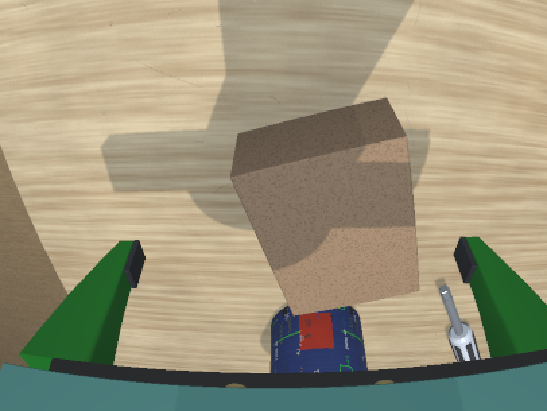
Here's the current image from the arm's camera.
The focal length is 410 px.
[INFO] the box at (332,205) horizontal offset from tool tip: 17 millimeters right
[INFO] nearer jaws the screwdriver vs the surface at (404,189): the surface at (404,189)
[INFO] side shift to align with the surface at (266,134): 15 millimeters left
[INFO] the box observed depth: 192 millimeters
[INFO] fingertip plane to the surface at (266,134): 87 millimeters
